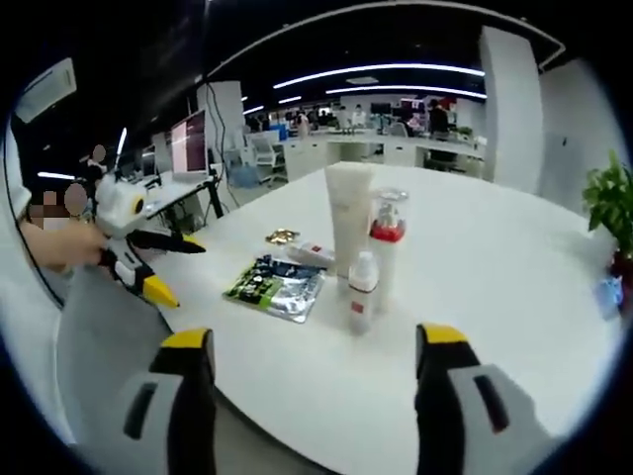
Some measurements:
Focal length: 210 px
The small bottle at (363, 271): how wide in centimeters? 2.7 centimeters.
